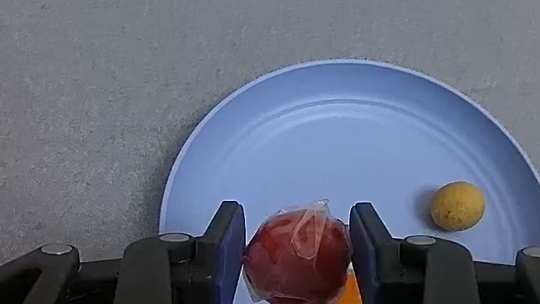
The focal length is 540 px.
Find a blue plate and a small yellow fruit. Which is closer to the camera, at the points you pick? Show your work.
Blue plate: at (346, 135), depth ≈ 29.6 cm
Small yellow fruit: at (459, 203), depth ≈ 26.0 cm
Depths: 26.0 < 29.6
Answer: small yellow fruit
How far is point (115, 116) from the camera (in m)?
0.29
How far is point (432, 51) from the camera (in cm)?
35.2
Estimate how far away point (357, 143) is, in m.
0.29
